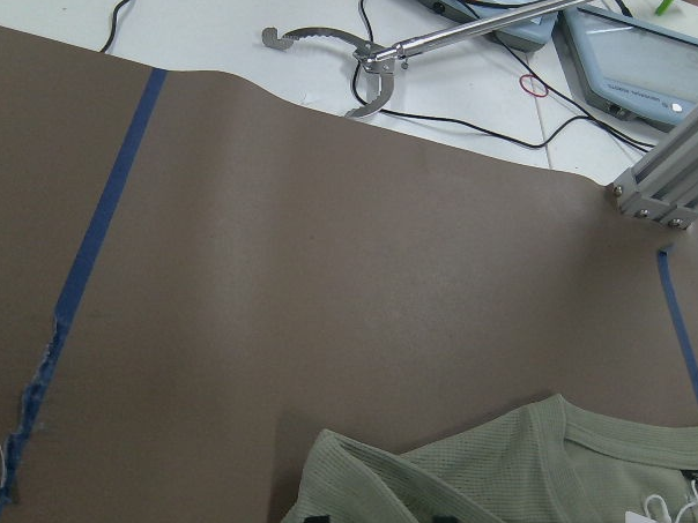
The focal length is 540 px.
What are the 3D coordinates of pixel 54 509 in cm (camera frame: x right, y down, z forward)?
(-12.3, 10.4, 22.3)

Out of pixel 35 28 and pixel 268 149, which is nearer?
pixel 268 149

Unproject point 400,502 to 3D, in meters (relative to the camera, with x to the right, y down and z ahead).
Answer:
(0.023, 0.107, 0.238)

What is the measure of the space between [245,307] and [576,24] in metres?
0.704

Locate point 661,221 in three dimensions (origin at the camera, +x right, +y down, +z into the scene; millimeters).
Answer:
(255, -33, 439)

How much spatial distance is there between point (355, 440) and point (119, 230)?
0.173 m

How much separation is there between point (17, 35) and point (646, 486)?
0.486m

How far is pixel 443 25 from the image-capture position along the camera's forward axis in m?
0.710

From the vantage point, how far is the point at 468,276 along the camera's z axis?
359 millimetres

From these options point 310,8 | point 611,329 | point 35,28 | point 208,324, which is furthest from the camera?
point 310,8

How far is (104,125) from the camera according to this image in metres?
0.337

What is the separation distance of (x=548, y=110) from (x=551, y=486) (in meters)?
0.520

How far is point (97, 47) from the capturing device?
517mm

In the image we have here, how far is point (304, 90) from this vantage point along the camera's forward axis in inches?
22.39

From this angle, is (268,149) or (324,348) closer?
(324,348)

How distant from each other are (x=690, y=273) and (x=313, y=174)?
31.0 cm

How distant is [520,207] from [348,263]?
0.157 meters

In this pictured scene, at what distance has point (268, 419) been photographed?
26.9cm

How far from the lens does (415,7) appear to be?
720mm

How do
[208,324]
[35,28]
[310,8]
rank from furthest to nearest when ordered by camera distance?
[310,8], [35,28], [208,324]

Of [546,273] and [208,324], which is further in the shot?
[546,273]

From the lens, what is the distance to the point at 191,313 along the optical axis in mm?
288

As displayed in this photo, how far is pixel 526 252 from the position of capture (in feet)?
1.269
